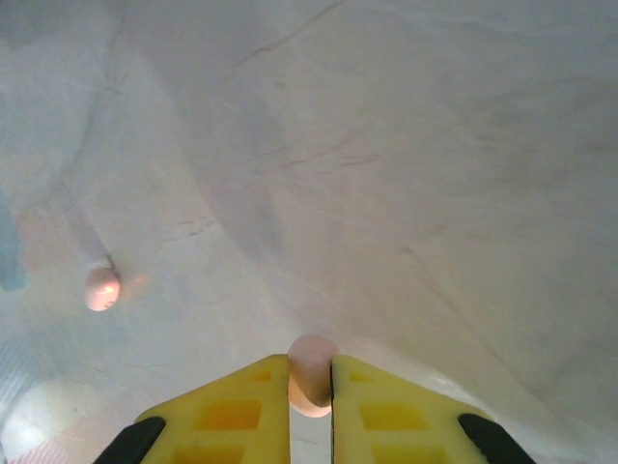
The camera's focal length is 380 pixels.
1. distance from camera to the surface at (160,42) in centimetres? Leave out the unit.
12.8
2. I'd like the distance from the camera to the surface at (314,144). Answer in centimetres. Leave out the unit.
10.1
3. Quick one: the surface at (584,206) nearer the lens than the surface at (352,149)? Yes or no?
yes
